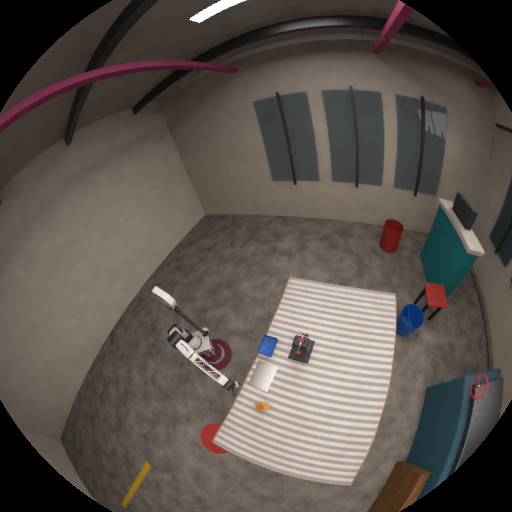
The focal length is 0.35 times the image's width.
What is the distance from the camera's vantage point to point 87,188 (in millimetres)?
2481

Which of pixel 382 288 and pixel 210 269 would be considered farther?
pixel 210 269

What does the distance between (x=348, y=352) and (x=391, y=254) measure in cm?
273.9

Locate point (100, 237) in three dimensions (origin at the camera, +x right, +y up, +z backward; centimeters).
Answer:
(-368.7, 43.9, -303.5)

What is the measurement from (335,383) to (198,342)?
1.699m

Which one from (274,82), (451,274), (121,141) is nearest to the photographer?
(451,274)

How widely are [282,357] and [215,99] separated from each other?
17.019ft

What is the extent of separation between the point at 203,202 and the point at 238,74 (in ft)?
14.165

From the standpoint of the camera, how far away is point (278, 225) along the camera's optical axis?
4.681 metres

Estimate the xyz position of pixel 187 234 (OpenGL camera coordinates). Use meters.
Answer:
(-2.296, 0.720, -5.597)

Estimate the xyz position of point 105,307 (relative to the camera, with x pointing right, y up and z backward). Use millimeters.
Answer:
(-3848, -1317, -3231)

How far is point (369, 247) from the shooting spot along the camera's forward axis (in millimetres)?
3360

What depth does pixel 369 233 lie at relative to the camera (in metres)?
3.645

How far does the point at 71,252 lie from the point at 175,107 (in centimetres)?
461.1

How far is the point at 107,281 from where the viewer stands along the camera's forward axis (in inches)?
129.80

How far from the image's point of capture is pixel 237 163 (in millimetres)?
4256

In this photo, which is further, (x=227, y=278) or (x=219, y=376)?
(x=227, y=278)

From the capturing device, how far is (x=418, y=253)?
281.3 centimetres

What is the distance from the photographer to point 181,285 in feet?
12.950

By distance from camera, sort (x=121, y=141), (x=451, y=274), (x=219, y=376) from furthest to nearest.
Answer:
1. (x=121, y=141)
2. (x=451, y=274)
3. (x=219, y=376)

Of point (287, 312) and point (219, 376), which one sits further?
point (287, 312)

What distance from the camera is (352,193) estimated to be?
3563 millimetres

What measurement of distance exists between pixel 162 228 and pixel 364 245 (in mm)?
5394
